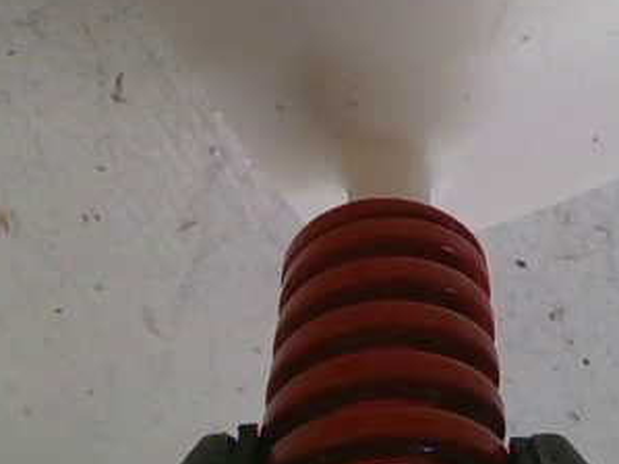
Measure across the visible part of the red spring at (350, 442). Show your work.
Physical span ≈ 2.7 cm
Opposite edges: (261, 442), (502, 442)
Span in the image = 502 - 261 = 241 px
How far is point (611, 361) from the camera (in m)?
0.19
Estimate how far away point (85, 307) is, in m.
0.18
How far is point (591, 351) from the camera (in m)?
0.19
